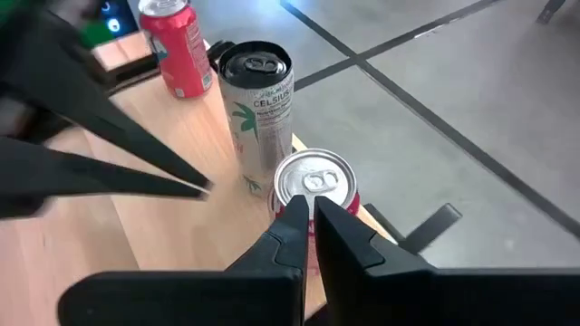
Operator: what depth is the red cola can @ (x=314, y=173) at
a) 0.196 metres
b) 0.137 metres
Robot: a) 0.196 metres
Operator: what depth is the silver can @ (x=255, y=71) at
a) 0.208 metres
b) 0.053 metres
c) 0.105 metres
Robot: a) 0.208 metres
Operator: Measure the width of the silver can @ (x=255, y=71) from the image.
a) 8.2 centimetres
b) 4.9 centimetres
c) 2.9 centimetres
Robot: b) 4.9 centimetres
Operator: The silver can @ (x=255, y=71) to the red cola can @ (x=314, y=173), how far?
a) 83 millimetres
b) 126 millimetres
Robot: a) 83 millimetres
